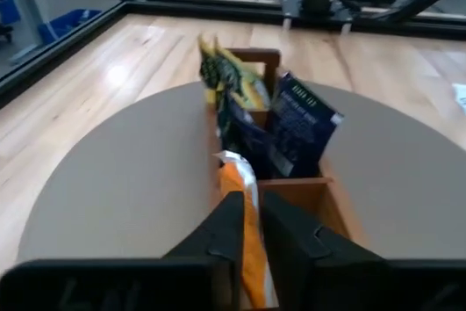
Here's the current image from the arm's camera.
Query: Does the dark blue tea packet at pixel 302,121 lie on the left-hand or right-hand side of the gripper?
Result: My answer: right.
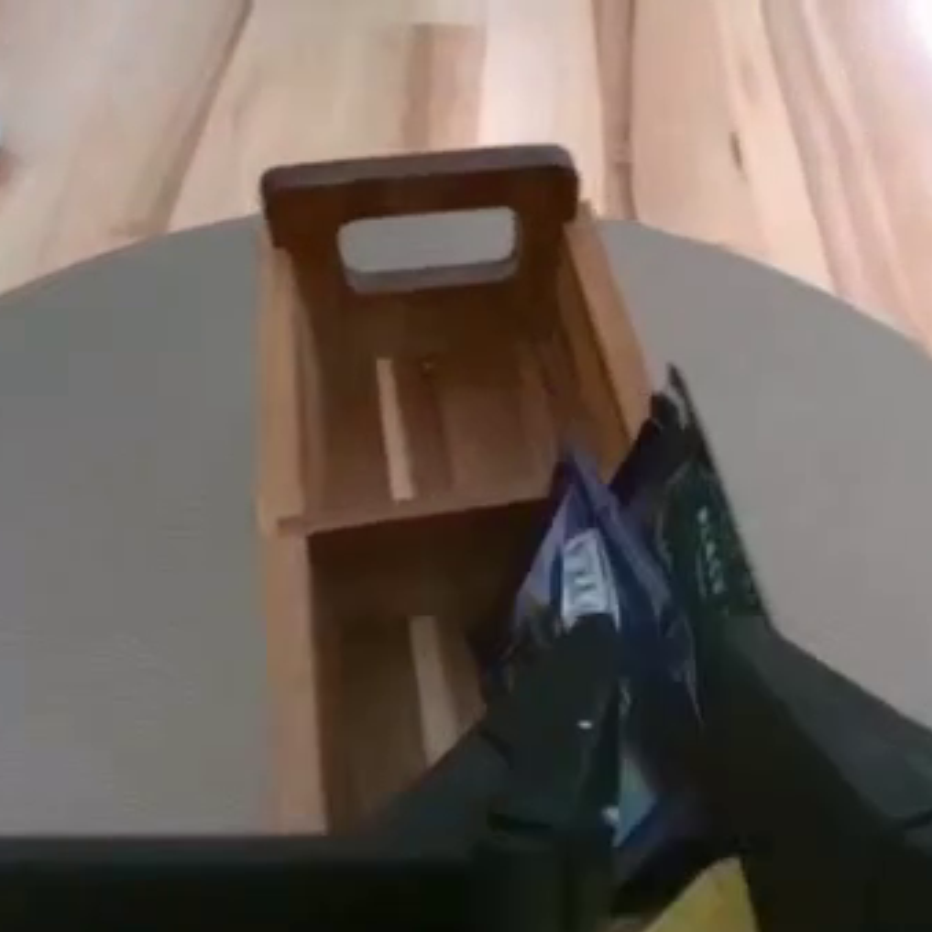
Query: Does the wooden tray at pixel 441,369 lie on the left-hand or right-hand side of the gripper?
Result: My answer: left.
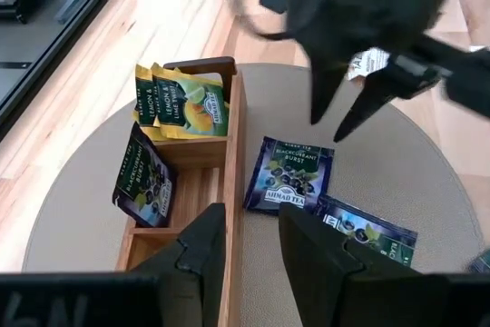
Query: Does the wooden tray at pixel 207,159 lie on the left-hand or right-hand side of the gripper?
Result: My answer: left.
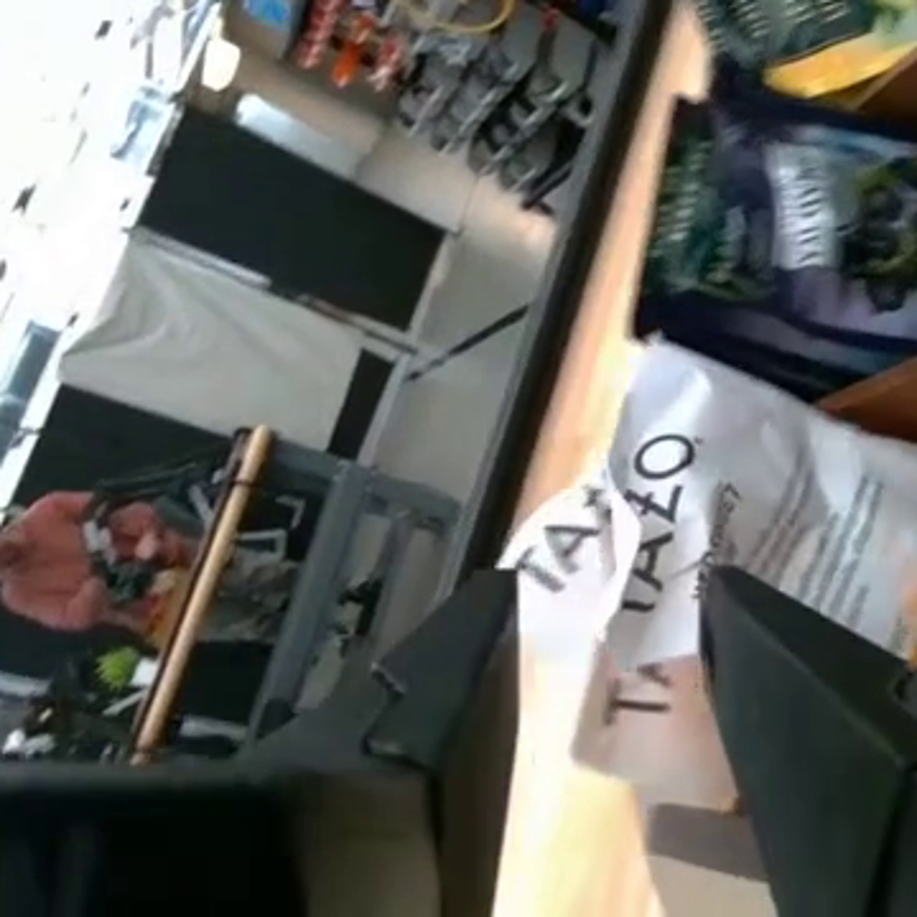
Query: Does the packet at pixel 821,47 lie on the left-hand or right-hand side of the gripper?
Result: My answer: right.
